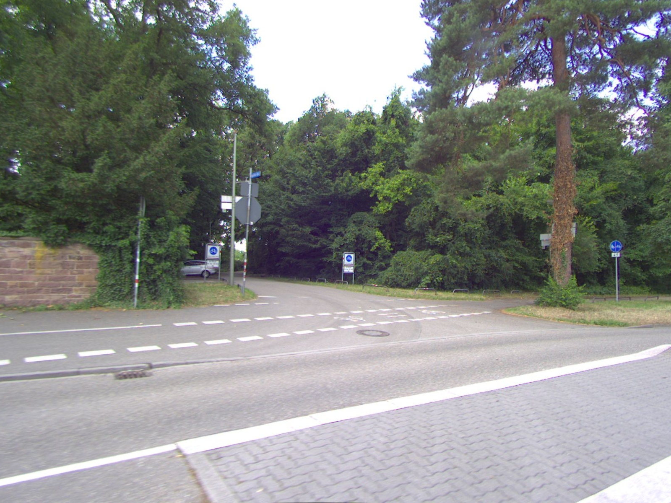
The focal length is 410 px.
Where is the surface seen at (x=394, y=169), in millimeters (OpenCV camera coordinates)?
(3990, -5363, 28168)

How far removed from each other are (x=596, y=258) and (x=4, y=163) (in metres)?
41.0

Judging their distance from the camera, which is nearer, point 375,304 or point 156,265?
point 156,265

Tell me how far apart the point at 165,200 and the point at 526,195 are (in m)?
23.6

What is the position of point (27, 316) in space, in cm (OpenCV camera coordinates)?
(-665, 135, 868)

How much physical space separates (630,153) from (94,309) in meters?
16.5

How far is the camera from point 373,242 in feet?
90.3

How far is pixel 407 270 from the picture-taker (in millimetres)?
25391

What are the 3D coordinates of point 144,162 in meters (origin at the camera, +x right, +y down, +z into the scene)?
(-4.97, -2.23, 10.56)

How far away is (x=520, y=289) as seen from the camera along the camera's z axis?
28999mm

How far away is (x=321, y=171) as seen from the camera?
2940 centimetres

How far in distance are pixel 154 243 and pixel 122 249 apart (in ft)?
2.63

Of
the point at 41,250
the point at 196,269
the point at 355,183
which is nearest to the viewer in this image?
the point at 41,250

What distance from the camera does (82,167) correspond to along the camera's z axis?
1074 cm

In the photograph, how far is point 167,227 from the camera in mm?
11950

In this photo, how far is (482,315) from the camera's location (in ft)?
44.0

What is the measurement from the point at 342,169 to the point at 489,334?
23735 mm

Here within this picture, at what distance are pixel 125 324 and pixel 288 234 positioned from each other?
70.5ft

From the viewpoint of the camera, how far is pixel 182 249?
38.5 feet

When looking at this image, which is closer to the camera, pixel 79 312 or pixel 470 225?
pixel 79 312

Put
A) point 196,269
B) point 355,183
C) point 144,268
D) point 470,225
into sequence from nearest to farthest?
1. point 144,268
2. point 470,225
3. point 355,183
4. point 196,269

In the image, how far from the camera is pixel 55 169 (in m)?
9.96

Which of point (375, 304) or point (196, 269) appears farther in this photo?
point (196, 269)
